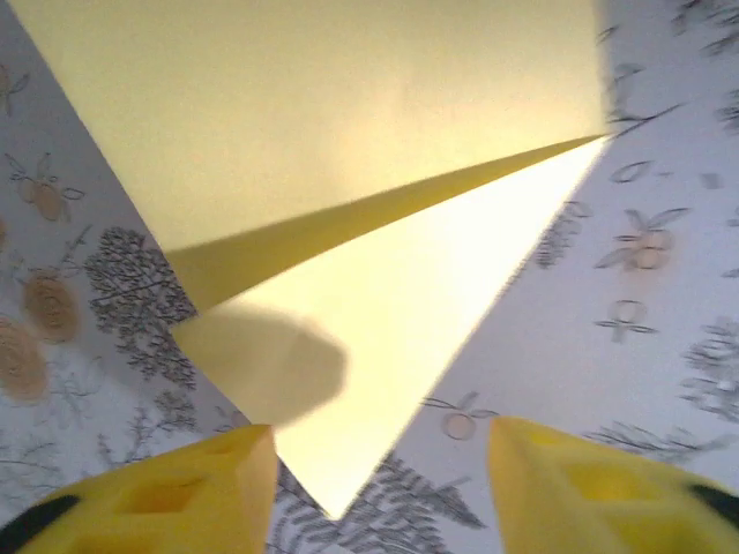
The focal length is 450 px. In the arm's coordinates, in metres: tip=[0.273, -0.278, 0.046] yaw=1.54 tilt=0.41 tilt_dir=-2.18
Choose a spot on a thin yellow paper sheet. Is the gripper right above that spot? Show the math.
Thin yellow paper sheet: at (335, 357)
Going straight down, the gripper lands at: (420, 378)
Gap right in the picture ≈ -0.022 m
Gap up in the picture ≈ 0.006 m
Picture right, in the arm's axes = (cos(yaw), sin(yaw)) = (cos(1.54), sin(1.54)) = (0.031, 1.000)
Picture up, in the arm's axes = (-sin(yaw), cos(yaw)) = (-1.000, 0.031)
Move = gap right × picture right + gap up × picture up = -0.022 × (0.031, 1.000) + 0.006 × (-1.000, 0.031) = (-0.007, -0.022) m
Target = tip + move = (0.273, -0.278) + (-0.007, -0.022) = (0.266, -0.300) m
Distance to move = √((-0.007)² + (-0.022)²) = 0.023 m
Lined up (within 0.02 m)? 0.023 ≥ 0.02, so no
